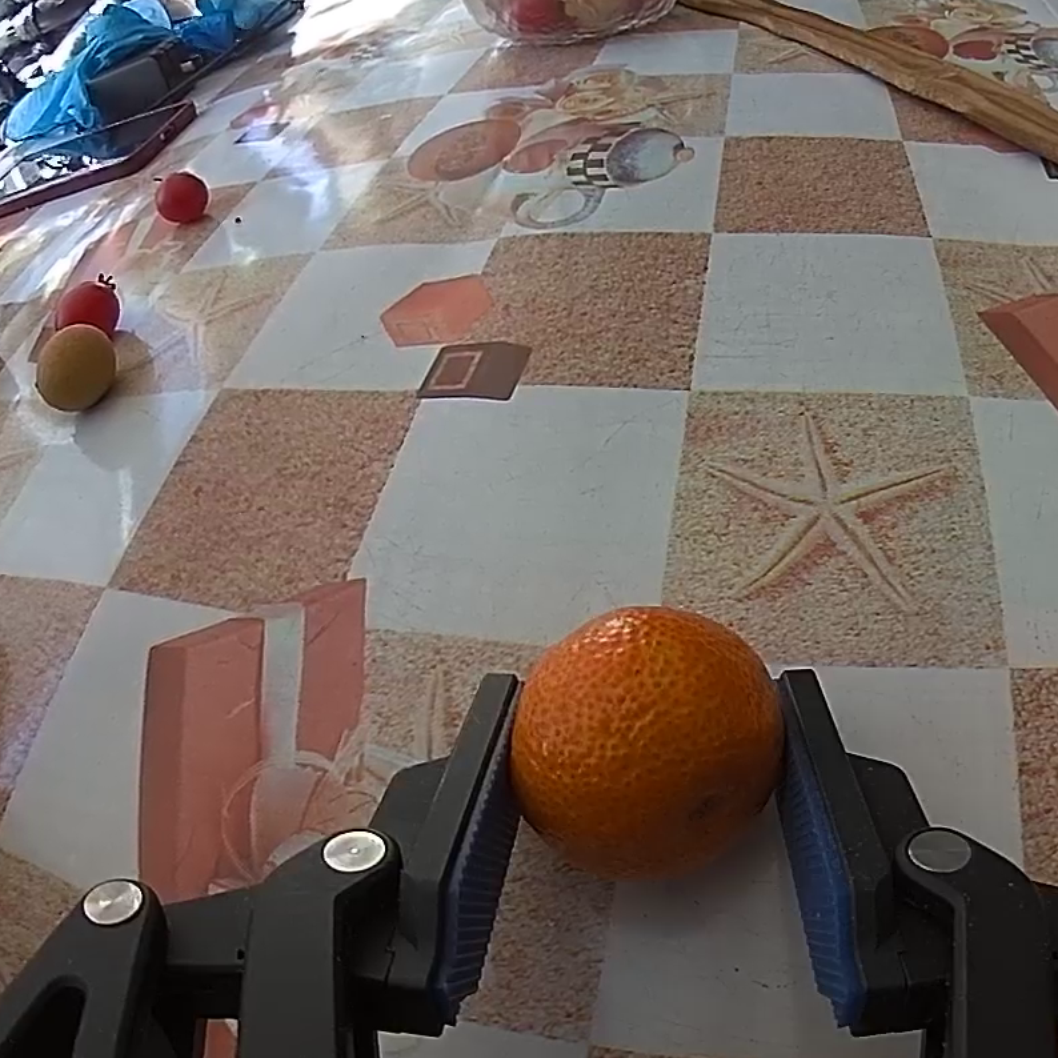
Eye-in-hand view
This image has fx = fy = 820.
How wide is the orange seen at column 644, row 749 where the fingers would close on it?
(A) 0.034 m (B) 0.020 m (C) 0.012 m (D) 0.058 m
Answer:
A
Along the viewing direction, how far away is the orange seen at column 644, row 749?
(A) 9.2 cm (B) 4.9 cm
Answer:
A
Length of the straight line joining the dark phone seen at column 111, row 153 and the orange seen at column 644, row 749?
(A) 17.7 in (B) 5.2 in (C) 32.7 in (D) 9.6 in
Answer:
A
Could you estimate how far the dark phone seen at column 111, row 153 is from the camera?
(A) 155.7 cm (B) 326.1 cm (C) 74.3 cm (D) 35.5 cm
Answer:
D
